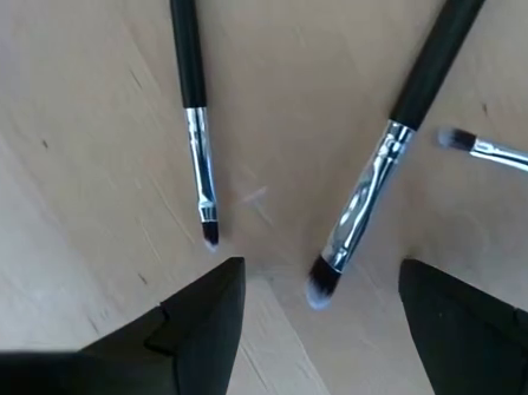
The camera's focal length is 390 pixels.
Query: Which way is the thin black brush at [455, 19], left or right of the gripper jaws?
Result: right
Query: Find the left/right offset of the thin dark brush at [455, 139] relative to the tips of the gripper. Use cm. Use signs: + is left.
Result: -2.9
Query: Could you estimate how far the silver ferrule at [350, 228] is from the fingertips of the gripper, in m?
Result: 0.017
